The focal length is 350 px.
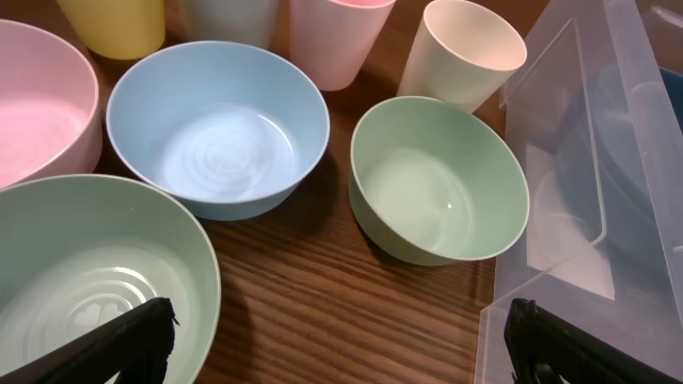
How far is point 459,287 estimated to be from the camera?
22.6 cm

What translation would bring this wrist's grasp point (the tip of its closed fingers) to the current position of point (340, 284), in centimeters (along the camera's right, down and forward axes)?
(0.0, 2.1, 11.3)

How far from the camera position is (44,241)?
0.165 m

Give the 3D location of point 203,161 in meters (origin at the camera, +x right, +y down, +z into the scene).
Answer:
(-0.092, -0.020, 0.227)

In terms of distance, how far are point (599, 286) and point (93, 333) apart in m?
0.164

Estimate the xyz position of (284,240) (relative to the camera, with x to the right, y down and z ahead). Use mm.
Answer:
(-36, 29, 213)

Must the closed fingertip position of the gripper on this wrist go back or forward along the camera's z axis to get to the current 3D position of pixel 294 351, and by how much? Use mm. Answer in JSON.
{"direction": "forward", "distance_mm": 88}

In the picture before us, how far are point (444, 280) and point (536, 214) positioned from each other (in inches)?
2.74

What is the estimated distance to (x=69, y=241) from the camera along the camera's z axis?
17.2 centimetres

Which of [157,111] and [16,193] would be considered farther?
[157,111]

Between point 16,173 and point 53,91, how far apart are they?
0.057 m

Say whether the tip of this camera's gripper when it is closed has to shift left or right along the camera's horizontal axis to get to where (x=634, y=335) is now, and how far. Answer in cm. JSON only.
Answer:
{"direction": "right", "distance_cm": 9.7}

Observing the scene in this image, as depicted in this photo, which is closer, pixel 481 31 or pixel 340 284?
pixel 340 284

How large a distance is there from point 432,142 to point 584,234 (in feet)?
0.426

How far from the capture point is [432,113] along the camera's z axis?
249mm

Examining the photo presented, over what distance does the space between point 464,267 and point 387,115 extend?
0.379 ft

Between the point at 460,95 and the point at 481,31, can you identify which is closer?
the point at 460,95

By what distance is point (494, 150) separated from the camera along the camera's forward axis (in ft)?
0.792

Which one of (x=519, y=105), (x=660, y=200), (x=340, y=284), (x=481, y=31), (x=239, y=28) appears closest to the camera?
(x=660, y=200)

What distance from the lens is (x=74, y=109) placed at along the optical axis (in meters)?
0.218

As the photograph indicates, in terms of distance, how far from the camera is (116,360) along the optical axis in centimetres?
7.2

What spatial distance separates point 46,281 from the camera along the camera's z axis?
6.69 inches

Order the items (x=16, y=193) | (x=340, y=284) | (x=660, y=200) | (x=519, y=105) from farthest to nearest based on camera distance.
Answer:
(x=519, y=105) > (x=340, y=284) > (x=16, y=193) > (x=660, y=200)

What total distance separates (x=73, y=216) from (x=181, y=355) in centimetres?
8.6

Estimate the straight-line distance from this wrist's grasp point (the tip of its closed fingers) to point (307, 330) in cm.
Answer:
10.5

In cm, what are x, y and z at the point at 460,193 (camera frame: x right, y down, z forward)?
(8.9, 0.1, 26.3)

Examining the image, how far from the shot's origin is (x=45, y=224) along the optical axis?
0.530 ft
